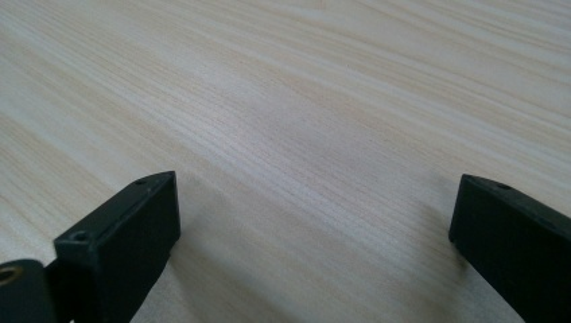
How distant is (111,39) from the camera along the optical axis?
0.470ft

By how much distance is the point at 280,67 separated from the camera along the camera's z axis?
0.134 m

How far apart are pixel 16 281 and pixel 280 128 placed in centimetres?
9.0

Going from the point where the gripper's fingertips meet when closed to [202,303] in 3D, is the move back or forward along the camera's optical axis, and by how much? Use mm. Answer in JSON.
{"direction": "back", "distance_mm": 21}

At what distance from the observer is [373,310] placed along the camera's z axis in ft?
0.293

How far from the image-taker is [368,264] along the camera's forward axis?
0.096 metres

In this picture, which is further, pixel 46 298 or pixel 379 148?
pixel 379 148

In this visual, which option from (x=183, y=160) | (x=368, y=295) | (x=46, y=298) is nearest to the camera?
(x=46, y=298)

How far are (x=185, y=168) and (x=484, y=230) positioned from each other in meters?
0.097

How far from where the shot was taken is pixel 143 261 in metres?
0.066

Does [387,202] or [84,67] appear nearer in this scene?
[387,202]

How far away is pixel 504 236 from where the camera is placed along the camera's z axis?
66mm

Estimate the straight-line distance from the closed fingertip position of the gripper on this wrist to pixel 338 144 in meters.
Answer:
0.018

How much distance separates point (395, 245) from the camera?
0.099 metres

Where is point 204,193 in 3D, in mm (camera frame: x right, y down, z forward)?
(-30, 12, 107)

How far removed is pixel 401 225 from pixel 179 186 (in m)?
0.081

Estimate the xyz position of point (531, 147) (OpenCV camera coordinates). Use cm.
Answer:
(9.8, -0.6, 11.5)

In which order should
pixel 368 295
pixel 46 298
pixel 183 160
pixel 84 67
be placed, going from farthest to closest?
pixel 84 67, pixel 183 160, pixel 368 295, pixel 46 298

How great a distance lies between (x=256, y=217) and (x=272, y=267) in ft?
0.058

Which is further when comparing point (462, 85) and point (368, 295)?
point (462, 85)

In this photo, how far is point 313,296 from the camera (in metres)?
0.092

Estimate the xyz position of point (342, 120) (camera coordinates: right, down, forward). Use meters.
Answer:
(0.024, -0.017, 0.121)

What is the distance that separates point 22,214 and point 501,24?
0.226m

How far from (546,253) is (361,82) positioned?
92mm

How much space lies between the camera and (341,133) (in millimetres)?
118

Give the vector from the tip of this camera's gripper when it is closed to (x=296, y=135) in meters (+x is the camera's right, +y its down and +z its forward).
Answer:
(-0.004, -0.017, 0.006)

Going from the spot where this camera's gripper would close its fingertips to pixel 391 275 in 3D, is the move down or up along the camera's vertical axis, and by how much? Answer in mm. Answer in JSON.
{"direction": "down", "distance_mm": 30}
